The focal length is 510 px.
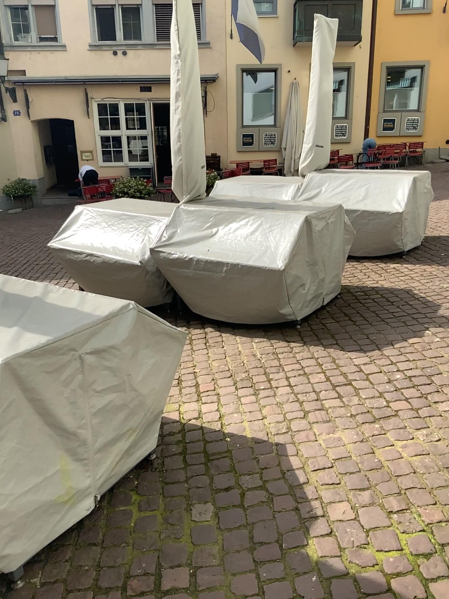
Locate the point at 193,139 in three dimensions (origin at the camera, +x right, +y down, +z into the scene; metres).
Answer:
(-0.26, -1.38, 4.34)

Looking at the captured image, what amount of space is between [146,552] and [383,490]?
976 mm

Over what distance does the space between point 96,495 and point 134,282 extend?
2.38 meters

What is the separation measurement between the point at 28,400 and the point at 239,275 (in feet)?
7.13

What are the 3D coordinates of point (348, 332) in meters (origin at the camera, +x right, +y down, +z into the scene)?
(0.91, 0.24, 3.73)

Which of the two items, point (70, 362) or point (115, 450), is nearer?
point (70, 362)

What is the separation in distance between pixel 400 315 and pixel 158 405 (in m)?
2.27

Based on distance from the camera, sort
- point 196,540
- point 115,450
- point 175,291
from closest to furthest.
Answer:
point 196,540
point 115,450
point 175,291

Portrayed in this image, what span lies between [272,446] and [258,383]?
26.4 inches

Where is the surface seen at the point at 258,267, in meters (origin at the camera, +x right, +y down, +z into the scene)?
(0.24, -0.22, 3.59)

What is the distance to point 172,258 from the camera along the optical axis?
401cm

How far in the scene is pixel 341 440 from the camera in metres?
2.44

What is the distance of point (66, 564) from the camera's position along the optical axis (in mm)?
1918

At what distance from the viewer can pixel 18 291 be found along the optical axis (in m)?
2.36

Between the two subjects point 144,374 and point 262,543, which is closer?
point 262,543

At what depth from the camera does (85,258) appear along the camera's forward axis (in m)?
4.78

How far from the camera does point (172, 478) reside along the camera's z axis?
2.32 metres

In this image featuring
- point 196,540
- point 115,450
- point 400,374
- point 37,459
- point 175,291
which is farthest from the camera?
point 175,291

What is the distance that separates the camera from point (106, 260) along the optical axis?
458cm

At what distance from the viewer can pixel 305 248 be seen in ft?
12.6

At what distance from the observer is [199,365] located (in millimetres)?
3487

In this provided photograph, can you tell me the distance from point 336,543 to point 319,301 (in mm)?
2456

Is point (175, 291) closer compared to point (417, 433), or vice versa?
point (417, 433)
